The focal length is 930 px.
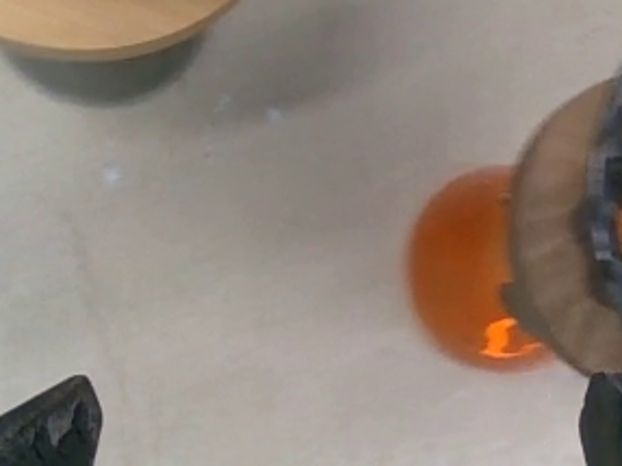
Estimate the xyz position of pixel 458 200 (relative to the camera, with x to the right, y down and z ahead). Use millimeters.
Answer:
(66, -14, 407)

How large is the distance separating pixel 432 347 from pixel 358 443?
5.1 cm

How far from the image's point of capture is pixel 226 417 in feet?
1.25

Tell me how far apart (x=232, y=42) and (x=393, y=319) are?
0.14 m

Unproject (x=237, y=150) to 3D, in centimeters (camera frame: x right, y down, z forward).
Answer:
(-3.0, -3.4, 39.6)

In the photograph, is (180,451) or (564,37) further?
(564,37)

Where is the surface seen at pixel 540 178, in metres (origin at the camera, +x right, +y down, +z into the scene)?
(0.067, -0.016, 0.265)

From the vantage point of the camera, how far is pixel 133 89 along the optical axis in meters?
0.39

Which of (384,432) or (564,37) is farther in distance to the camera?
(564,37)

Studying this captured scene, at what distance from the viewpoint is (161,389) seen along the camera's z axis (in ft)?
1.24

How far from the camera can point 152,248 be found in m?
0.39

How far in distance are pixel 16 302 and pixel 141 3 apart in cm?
16.6

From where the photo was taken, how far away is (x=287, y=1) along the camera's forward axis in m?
0.41

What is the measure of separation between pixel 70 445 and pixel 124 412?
0.24 metres

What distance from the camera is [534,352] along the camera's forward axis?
1.332ft

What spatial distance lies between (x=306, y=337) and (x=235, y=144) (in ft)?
0.28

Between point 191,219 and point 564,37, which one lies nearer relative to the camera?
point 191,219

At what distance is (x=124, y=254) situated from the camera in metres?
0.38

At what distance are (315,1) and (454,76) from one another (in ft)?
0.23

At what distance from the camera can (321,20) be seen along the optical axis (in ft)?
1.34

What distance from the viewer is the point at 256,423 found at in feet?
1.26
